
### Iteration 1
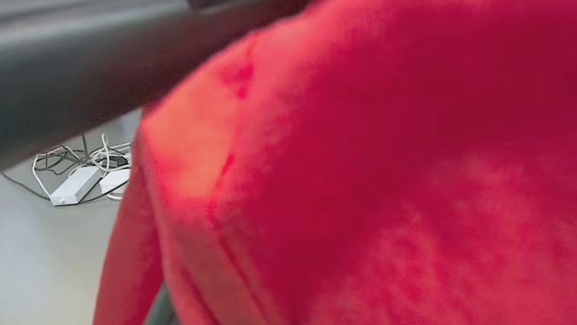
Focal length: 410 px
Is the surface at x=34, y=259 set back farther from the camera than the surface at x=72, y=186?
nope
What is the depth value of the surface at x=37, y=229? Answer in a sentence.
The distance from the camera to the surface at x=37, y=229 is 1067 mm.
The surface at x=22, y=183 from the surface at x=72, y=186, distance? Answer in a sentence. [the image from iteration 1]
As the crow flies, the surface at x=22, y=183 to the surface at x=72, y=186 is 267 mm.

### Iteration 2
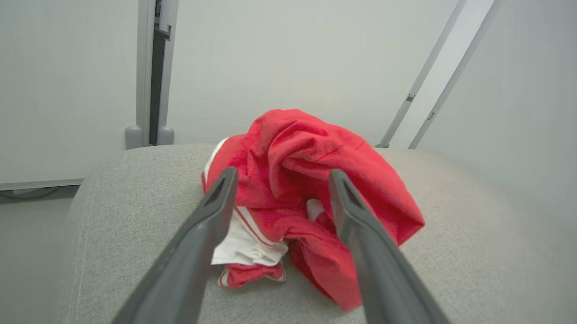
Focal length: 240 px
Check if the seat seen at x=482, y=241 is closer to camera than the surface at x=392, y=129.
yep
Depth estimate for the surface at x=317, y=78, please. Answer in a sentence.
Judging by eye, the surface at x=317, y=78 is 836 mm from the camera.
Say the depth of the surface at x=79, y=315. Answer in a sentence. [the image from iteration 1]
Relative to the camera, the surface at x=79, y=315 sits at a depth of 769 mm.
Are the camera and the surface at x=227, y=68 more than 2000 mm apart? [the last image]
nope
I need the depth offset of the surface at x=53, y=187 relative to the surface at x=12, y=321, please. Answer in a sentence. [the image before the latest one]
From the camera, the surface at x=53, y=187 is more distant than the surface at x=12, y=321 by 515 mm.
